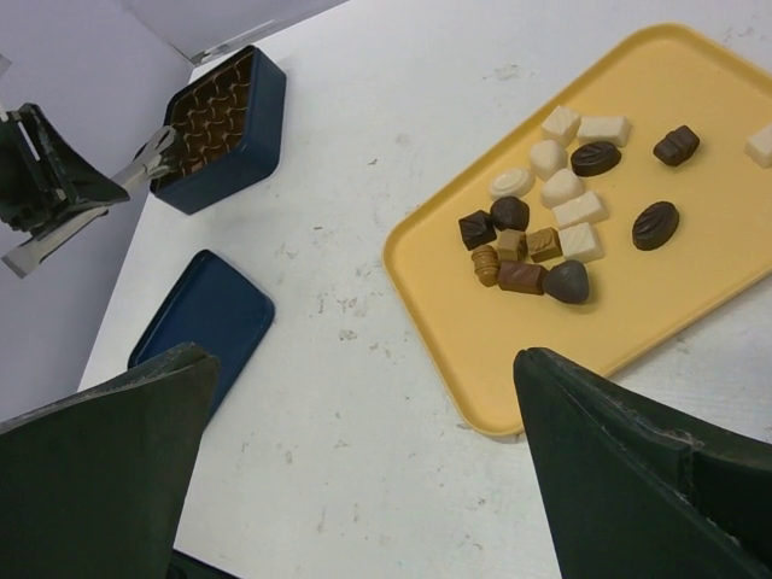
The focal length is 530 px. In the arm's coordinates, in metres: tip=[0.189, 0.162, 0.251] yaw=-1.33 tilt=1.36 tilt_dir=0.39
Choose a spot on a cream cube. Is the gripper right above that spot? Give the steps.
Cream cube: pixel (580, 241)
Going straight down, the gripper lands at: (584, 453)
Offset right in the picture ≈ 0.024 m
Offset up in the picture ≈ 0.144 m
Picture right, in the arm's axes = (cos(yaw), sin(yaw)) = (cos(-1.33), sin(-1.33)) = (0.238, -0.971)
Picture up, in the arm's axes = (-sin(yaw), cos(yaw)) = (0.971, 0.238)
Move = offset right × picture right + offset up × picture up = 0.024 × (0.238, -0.971) + 0.144 × (0.971, 0.238) = (0.146, 0.011) m
Target = tip + move = (0.189, 0.162) + (0.146, 0.011) = (0.335, 0.173) m
Distance to move = √(0.146² + 0.011²) = 0.146 m
Lined up (within 0.02 m)? 0.146 ≥ 0.02, so no
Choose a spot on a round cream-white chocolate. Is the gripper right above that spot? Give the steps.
Round cream-white chocolate: pixel (513, 183)
Going straight down, the gripper lands at: (584, 453)
Offset right in the picture ≈ -0.020 m
Offset up in the picture ≈ 0.215 m
Picture right, in the arm's axes = (cos(yaw), sin(yaw)) = (cos(-1.33), sin(-1.33)) = (0.238, -0.971)
Picture up, in the arm's axes = (-sin(yaw), cos(yaw)) = (0.971, 0.238)
Move = offset right × picture right + offset up × picture up = -0.020 × (0.238, -0.971) + 0.215 × (0.971, 0.238) = (0.204, 0.071) m
Target = tip + move = (0.189, 0.162) + (0.204, 0.071) = (0.393, 0.233) m
Distance to move = √(0.204² + 0.071²) = 0.216 m
Lined up (within 0.02 m)? 0.216 ≥ 0.02, so no
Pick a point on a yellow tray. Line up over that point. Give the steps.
Yellow tray: pixel (668, 81)
Going straight down, the gripper lands at: (584, 453)
Offset right in the picture ≈ 0.107 m
Offset up in the picture ≈ 0.269 m
Picture right, in the arm's axes = (cos(yaw), sin(yaw)) = (cos(-1.33), sin(-1.33)) = (0.238, -0.971)
Picture up, in the arm's axes = (-sin(yaw), cos(yaw)) = (0.971, 0.238)
Move = offset right × picture right + offset up × picture up = 0.107 × (0.238, -0.971) + 0.269 × (0.971, 0.238) = (0.287, -0.040) m
Target = tip + move = (0.189, 0.162) + (0.287, -0.040) = (0.476, 0.122) m
Distance to move = √(0.287² + (-0.040)²) = 0.290 m
Already lined up (within 0.02 m)? 0.290 ≥ 0.02, so no
